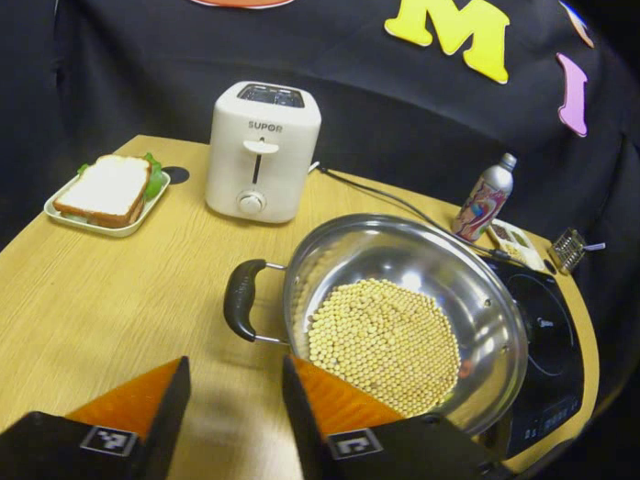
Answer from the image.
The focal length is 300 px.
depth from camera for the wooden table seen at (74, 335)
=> 16.9 centimeters
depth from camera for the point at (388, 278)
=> 33.6 centimeters
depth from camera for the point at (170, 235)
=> 29.5 centimeters
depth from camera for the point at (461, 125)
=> 59.8 centimeters
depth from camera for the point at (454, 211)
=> 56.5 centimeters
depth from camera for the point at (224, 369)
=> 20.5 centimeters
